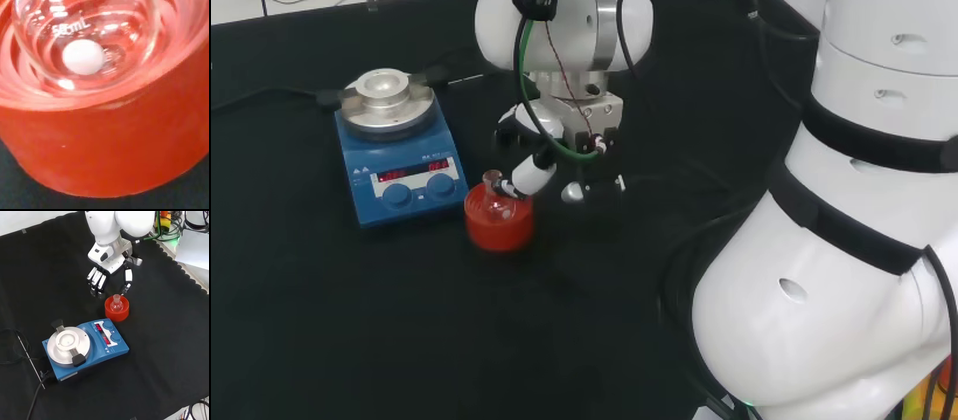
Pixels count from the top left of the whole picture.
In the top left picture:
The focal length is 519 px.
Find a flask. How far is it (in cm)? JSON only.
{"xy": [90, 19], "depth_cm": 16.0}
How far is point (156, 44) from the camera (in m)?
0.170
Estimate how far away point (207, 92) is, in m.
0.160
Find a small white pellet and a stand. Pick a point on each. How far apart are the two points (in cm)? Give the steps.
Small white pellet: at (84, 58), depth ≈ 16.2 cm
Stand: at (124, 130), depth ≈ 15.1 cm
Difference across the image ≈ 2.5 cm
Depth difference = 16.2 - 15.1 = 1.1 cm
Straight-line distance = √(difference across the image² + depth difference²) = √(2.5² + 1.1²) = 2.7 cm
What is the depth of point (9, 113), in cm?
15.0
